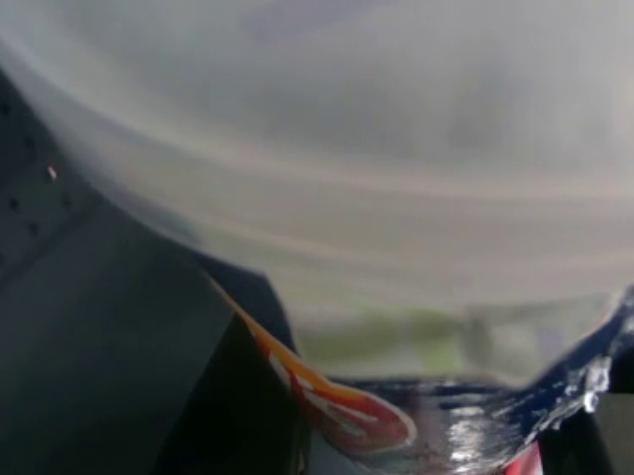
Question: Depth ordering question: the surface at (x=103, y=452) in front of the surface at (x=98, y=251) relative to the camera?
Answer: Yes

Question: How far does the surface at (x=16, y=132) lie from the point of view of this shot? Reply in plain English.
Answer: 12.0 inches.

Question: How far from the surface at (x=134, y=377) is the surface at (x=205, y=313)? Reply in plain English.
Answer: I get 2.0 inches.

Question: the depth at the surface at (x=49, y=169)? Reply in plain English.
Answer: The camera is 13.2 inches from the surface at (x=49, y=169).

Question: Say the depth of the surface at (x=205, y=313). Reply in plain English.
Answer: Maybe 12.7 inches.

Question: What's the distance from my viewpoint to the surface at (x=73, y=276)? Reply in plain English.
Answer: 13.3 inches, roughly.

